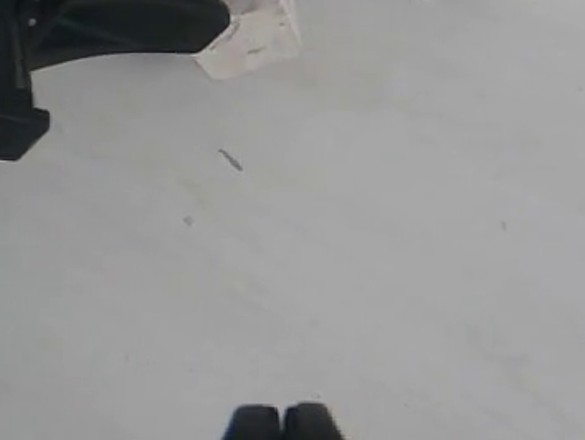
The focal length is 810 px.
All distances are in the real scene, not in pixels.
Measure the point at 387,196 to the point at 534,119, straight line. Tell me briefly. Around 65 millimetres, point to point.
Work out how far the point at 197,371 is from the camera's viewpoint. Tell me briefly. Its depth is about 338 millimetres.
Please tell me the depth of the point at 154,80 as seen from the camera. Tell me briefly. It's 367 millimetres away.
how far is it the point at 494,220 to the point at 526,430
Tell me briefly. About 81 millimetres, straight-line.
